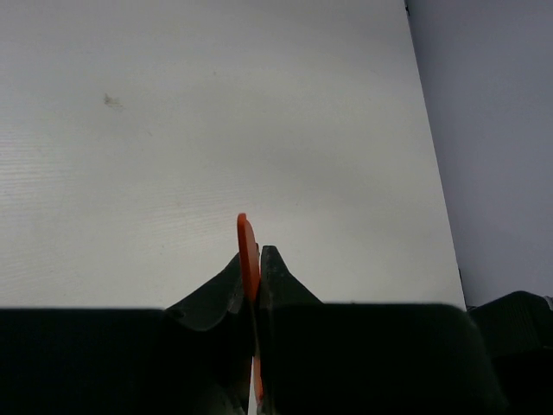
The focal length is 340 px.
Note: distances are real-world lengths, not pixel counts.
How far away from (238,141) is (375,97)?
312 mm

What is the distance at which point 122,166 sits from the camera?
0.37 metres

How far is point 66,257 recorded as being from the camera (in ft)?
1.09

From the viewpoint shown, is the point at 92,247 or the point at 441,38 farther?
the point at 441,38

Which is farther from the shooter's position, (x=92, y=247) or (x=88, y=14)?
(x=88, y=14)

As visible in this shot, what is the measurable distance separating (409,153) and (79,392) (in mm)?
701

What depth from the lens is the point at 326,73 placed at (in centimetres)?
55.8

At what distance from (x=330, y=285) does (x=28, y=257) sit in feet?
1.24

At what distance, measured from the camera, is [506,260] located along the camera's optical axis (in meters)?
0.68

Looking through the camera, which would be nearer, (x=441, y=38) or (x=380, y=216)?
(x=380, y=216)

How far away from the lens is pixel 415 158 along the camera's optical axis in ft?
2.19

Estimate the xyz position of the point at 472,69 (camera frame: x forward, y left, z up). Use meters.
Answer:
(0.672, -0.401, 0.288)

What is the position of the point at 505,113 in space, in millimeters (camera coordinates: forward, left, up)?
(639, -444, 189)

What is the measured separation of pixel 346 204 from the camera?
549 mm

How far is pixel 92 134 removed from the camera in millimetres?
358

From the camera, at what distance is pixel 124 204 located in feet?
1.20

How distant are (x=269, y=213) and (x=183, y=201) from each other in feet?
0.40

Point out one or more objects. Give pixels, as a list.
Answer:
- orange utensil (248,247)
